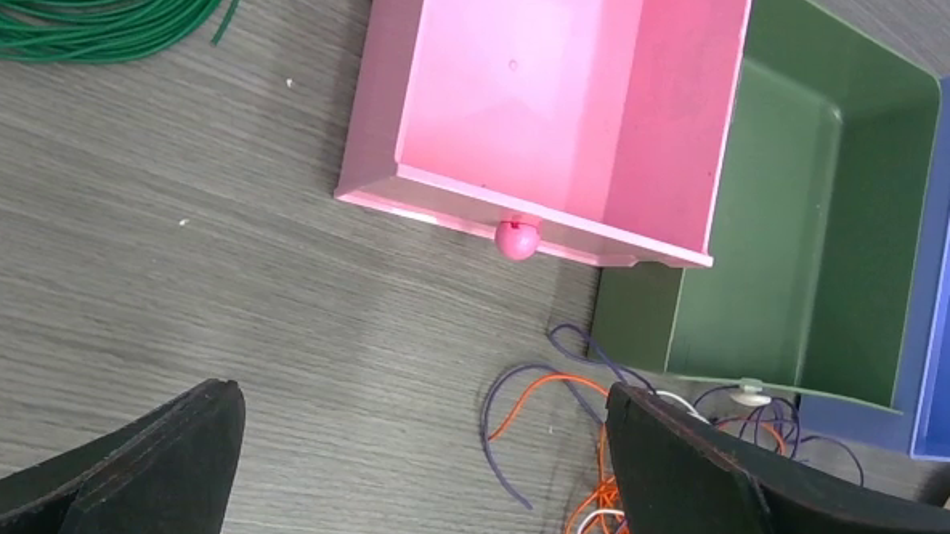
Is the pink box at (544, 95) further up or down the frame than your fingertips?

Up.

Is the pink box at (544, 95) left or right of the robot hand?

Right.

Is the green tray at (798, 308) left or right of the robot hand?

Right.

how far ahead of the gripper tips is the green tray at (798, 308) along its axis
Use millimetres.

Approx. 187 millimetres.

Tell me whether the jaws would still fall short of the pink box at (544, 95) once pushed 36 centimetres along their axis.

Nope.

